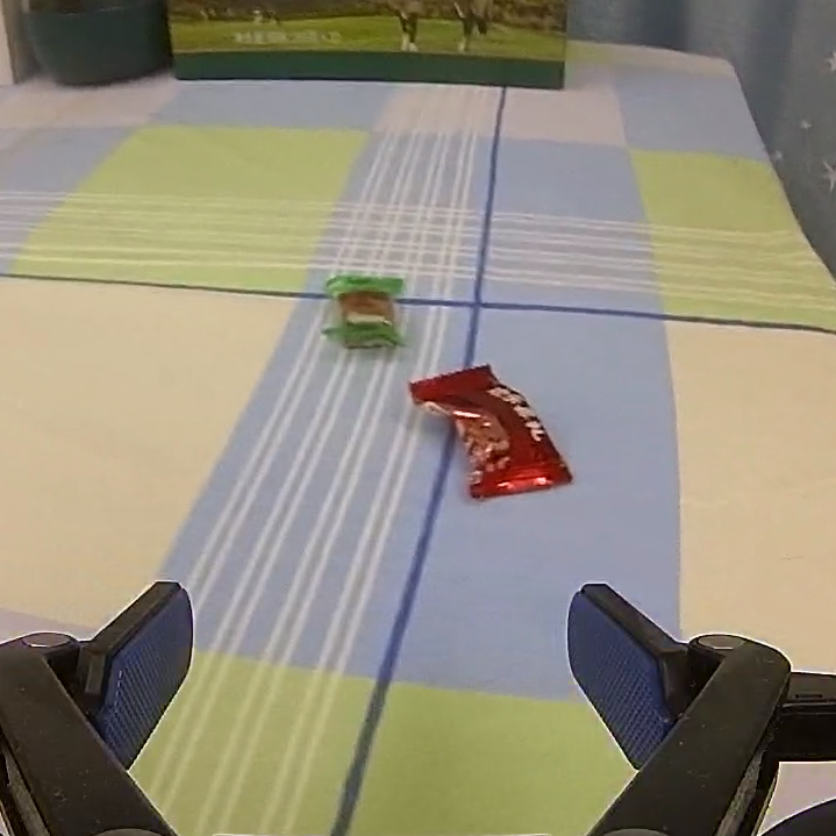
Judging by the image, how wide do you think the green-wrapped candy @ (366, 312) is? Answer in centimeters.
I'd put it at 2.6 centimeters.
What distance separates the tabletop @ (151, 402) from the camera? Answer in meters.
It's 0.303 meters away.
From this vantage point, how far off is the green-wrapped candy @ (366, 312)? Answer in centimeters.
Around 32.1 centimeters.
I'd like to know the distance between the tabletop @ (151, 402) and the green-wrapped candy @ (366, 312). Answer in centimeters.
Straight line: 8.5 centimeters.
